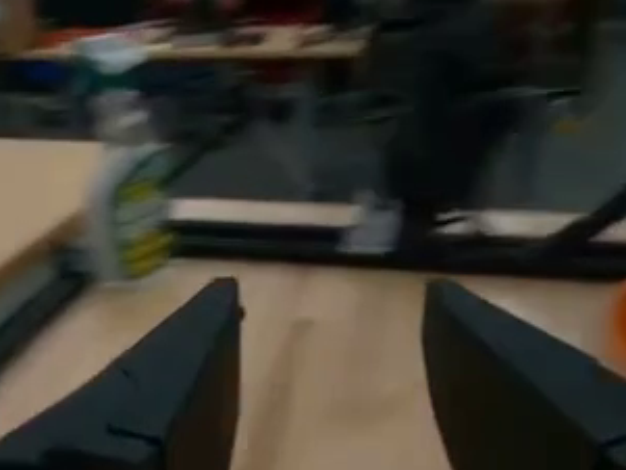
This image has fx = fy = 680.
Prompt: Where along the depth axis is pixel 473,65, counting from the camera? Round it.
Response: Around 19 in

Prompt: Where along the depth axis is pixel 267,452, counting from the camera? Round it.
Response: Around 21 in

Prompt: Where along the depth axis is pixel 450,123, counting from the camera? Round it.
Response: Around 20 in

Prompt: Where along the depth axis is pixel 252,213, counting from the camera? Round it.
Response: Around 36 in

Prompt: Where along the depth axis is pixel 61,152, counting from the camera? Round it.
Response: Around 43 in

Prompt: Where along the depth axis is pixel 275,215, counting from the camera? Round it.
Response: Around 35 in

